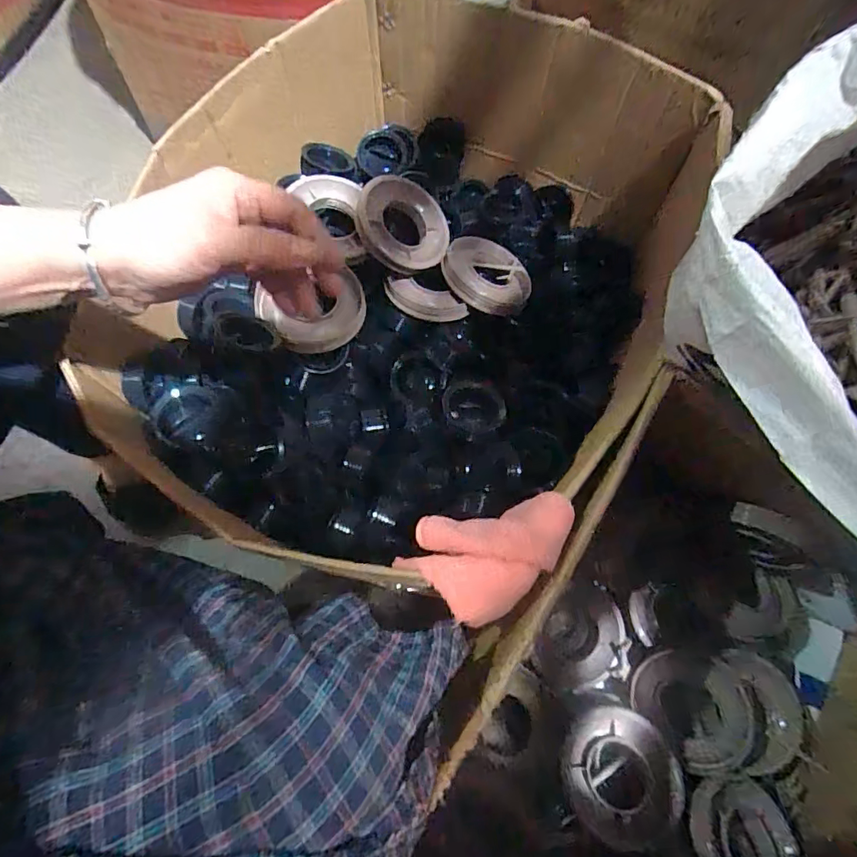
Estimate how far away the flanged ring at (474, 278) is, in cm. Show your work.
Opposite edges: (443, 277), (529, 277)
Real size ≈ 11.4 cm
Size in pixels = 529 - 443 = 86 px
Focal length ≈ 500 px
Depth = focal length * real size / size in pixels = 500 * 11.4 / 86 = 66.3 cm
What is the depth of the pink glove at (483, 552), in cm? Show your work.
Opposite edges: (567, 499), (451, 615)
Real size ≈ 12.4 cm
Size in pixels = sqrt((567 - 451)^2 + (615 - 499)^2) = 164 px
Depth = focal length * real size / size in pixels = 500 * 12.4 / 164 = 37.8 cm
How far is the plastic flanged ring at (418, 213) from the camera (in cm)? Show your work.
Opposite edges: (402, 177), (402, 274)
Real size ≈ 12.4 cm
Size in pixels = 274 - 177 = 97 px
Depth = focal length * real size / size in pixels = 500 * 12.4 / 97 = 63.9 cm
